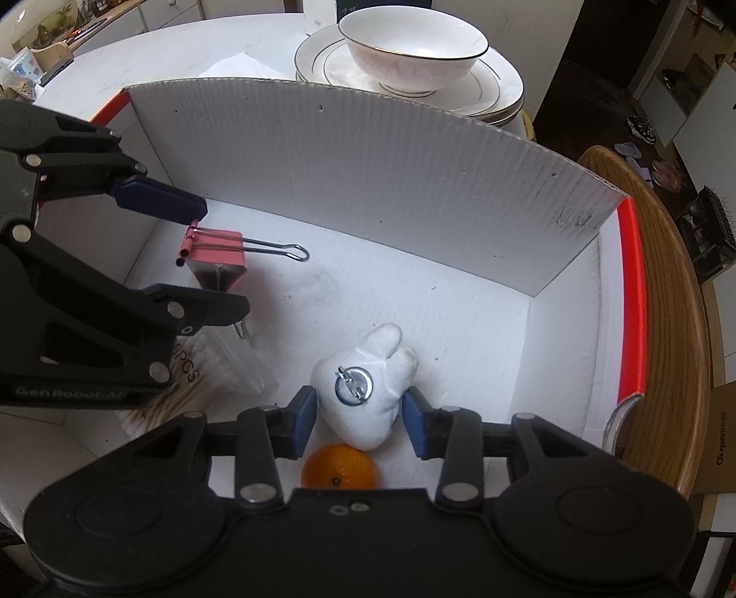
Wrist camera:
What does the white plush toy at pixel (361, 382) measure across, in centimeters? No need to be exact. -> Around 5 centimeters across.
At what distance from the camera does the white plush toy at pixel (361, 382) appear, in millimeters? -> The white plush toy at pixel (361, 382) sits about 136 millimeters away.
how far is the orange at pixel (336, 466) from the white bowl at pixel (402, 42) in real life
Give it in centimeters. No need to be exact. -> Looks like 31 centimeters.
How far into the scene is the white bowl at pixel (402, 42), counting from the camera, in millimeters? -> Looks like 221 millimeters.
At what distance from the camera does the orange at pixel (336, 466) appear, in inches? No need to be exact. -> It's roughly 6 inches from the lens.
